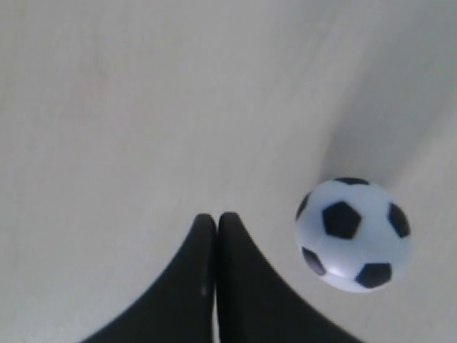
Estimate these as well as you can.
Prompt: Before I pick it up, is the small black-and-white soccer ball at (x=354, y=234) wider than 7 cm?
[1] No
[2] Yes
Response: [1]

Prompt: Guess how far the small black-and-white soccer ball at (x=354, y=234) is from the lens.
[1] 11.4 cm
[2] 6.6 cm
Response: [1]

